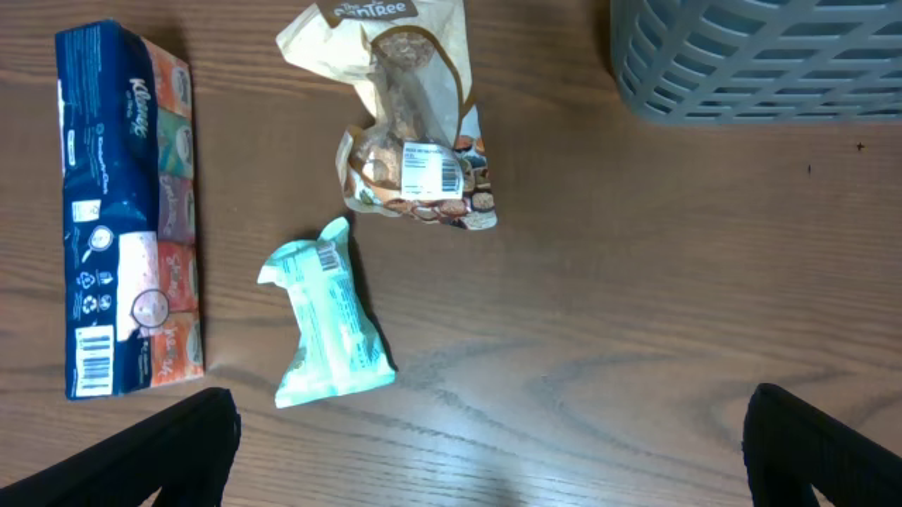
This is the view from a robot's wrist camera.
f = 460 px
- longest extent of the blue tissue pack: 26 centimeters.
- the blue tissue pack depth value: 32 centimeters.
- range to the small teal packet at [326, 317]: 32 centimeters.
- line length the blue tissue pack at [127, 211] to the small teal packet at [326, 317]: 16 centimeters.
